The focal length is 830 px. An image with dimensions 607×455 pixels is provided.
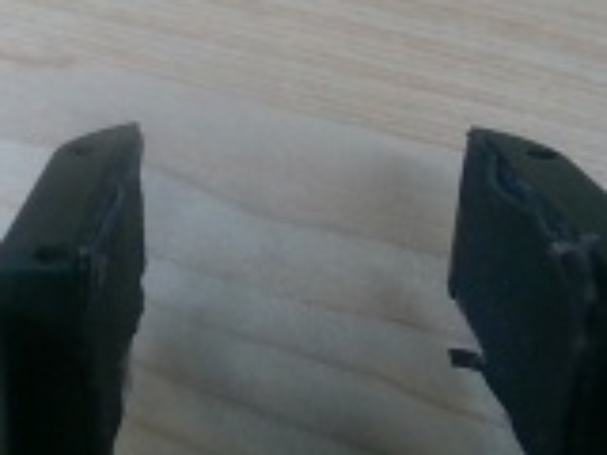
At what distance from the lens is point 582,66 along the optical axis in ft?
0.465

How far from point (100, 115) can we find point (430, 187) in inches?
2.14

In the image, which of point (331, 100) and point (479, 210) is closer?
point (479, 210)

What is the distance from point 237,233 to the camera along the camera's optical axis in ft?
0.411

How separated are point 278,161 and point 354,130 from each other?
1.4cm

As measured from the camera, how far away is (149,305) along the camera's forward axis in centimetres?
12.0

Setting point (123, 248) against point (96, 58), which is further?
point (96, 58)

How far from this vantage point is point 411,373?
117 millimetres

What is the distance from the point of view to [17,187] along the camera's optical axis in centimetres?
12.6

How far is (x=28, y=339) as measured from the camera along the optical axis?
0.071 metres

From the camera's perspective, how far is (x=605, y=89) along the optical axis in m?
0.140

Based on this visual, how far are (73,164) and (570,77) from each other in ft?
0.292

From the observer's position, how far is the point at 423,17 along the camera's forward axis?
145mm

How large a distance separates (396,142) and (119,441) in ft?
0.204

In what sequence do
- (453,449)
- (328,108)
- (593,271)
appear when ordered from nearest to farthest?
(593,271) → (453,449) → (328,108)

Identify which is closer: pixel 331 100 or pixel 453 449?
pixel 453 449

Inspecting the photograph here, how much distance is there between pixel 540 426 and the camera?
0.082m

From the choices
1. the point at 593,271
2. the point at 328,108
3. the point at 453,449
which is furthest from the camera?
the point at 328,108

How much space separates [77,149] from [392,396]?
0.055 meters

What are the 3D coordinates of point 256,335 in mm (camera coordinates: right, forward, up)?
(-7, 118, -15)

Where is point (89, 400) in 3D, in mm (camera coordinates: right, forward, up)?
(-19, 74, -15)

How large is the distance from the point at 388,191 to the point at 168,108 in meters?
0.038

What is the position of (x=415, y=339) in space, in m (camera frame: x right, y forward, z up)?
(0.015, 0.120, -0.015)
